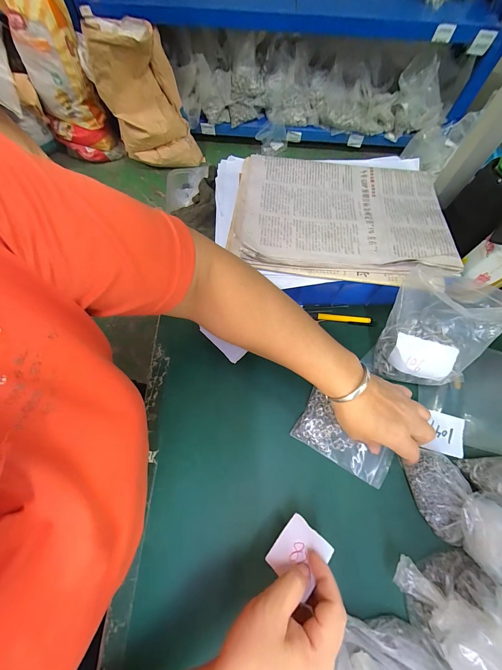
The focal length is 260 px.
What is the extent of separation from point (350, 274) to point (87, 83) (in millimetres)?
2139

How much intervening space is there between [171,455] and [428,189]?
20.12 inches

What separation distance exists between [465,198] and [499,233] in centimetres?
8.3

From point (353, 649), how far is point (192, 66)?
8.307ft

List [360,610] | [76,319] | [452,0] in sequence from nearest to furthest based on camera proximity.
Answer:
[76,319] < [360,610] < [452,0]

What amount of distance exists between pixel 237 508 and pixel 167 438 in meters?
0.121

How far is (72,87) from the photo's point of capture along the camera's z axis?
1528 millimetres

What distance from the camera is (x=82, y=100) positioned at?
5.175ft

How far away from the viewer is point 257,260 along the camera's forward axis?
326 millimetres

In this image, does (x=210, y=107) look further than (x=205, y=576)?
Yes

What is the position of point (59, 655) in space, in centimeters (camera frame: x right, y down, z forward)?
(-12.4, 20.8, 17.1)

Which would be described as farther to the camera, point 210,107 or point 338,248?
point 210,107

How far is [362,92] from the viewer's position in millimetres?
1442

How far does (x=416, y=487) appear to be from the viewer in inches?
12.19

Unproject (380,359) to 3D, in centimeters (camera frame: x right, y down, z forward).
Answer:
(18.1, 3.5, 36.6)

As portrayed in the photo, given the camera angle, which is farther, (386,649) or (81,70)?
(81,70)

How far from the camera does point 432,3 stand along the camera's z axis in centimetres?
112.9

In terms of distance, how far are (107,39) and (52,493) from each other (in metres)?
2.074

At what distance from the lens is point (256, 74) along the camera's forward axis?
1583 millimetres

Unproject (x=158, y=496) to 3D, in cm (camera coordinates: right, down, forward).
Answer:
(-11.0, 19.3, 31.5)

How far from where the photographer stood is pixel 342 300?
1.330 ft

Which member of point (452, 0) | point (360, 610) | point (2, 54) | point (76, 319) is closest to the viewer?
point (76, 319)

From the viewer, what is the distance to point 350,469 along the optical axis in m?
0.327
